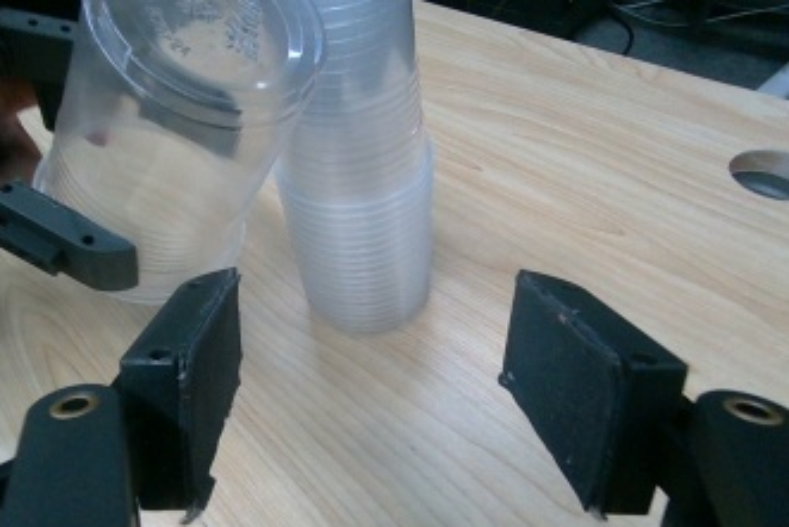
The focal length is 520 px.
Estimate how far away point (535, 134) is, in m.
0.372
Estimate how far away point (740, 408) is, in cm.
6.6
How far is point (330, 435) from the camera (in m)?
0.244
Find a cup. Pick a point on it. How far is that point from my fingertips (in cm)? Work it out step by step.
Where the fingertips would meet: at (364, 315), depth ~ 11.2 cm
Cup: at (191, 72), depth ~ 10.5 cm
Ahead = object depth - fingertip depth = 10.5 - 11.2 = -0.7 cm
Right of the fingertips ~ -3.6 cm
Down from the fingertips ~ -5.0 cm
Distance = sqrt(ahead**2 + right**2 + down**2) = sqrt((-0.7)**2 + (-3.6)**2 + (-5.0)**2) = 6.2 cm
